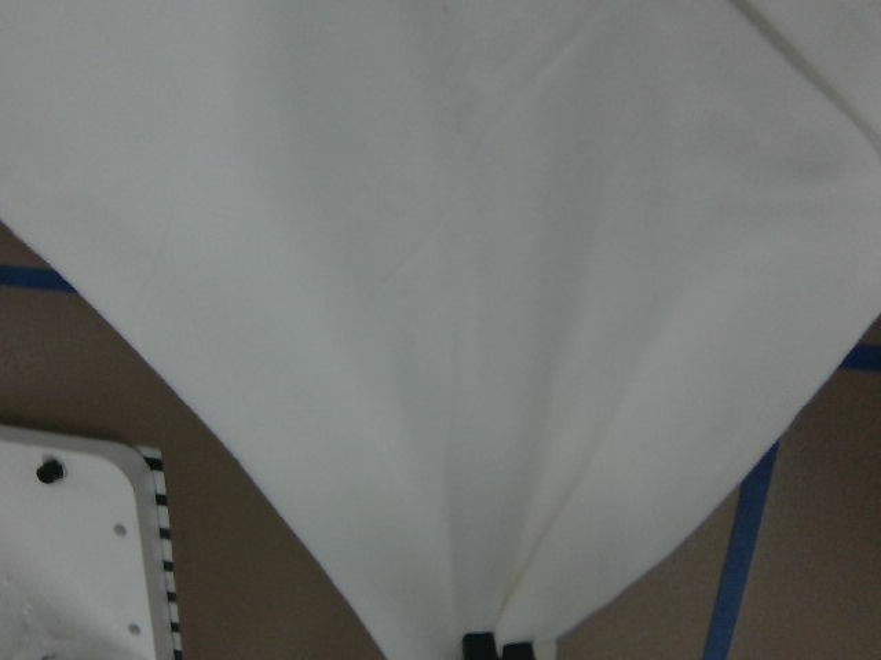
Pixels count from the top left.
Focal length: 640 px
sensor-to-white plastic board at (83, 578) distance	33.0 cm
